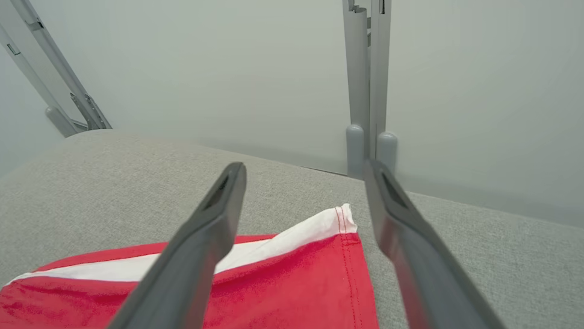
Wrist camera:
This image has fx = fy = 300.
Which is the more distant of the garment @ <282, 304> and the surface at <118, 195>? The surface at <118, 195>
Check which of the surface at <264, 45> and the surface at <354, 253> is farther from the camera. The surface at <264, 45>
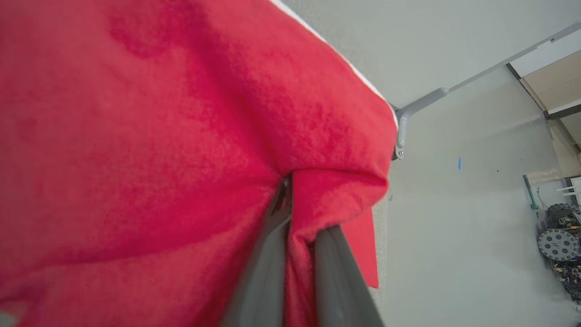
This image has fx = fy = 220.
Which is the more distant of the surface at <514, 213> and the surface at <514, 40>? The surface at <514, 213>
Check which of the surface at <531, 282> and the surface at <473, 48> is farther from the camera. The surface at <531, 282>
